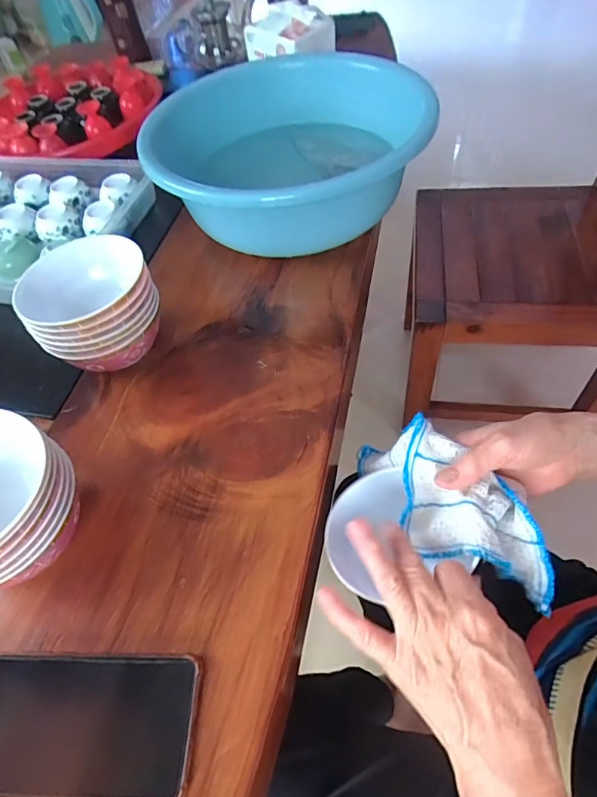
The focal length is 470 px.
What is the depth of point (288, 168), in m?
0.470
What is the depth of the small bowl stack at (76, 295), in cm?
43.5
